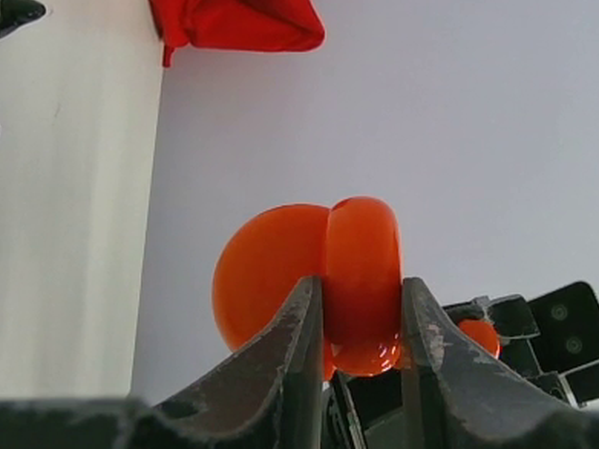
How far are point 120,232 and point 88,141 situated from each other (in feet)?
0.55

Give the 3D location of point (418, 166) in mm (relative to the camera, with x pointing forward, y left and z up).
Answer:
(816, -166, 81)

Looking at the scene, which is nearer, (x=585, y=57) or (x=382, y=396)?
(x=382, y=396)

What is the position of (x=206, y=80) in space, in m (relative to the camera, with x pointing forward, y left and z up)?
(0.778, 0.118, 0.184)

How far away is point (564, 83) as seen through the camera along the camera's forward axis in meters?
0.82

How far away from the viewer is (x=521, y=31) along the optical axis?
805 millimetres

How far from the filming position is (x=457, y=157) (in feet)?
2.69

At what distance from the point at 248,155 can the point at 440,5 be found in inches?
13.01

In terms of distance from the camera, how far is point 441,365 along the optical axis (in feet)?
0.29

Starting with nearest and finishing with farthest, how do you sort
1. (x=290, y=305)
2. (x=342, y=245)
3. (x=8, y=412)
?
1. (x=8, y=412)
2. (x=290, y=305)
3. (x=342, y=245)

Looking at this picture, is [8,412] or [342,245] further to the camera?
[342,245]

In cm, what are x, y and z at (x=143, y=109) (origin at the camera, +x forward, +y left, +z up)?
(63.1, 15.8, 11.8)

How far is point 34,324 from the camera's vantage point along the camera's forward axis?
0.37 metres

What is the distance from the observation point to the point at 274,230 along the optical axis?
169 mm

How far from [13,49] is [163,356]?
591 millimetres

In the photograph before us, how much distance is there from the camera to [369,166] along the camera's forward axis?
2.658 ft

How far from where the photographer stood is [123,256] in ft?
2.05

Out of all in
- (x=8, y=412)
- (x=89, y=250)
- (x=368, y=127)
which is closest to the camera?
(x=8, y=412)

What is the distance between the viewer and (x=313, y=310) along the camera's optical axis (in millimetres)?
120

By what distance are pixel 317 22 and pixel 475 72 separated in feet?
0.92

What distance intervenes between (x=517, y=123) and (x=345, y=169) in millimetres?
257

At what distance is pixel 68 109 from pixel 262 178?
1.413 ft

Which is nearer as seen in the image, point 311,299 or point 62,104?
point 311,299
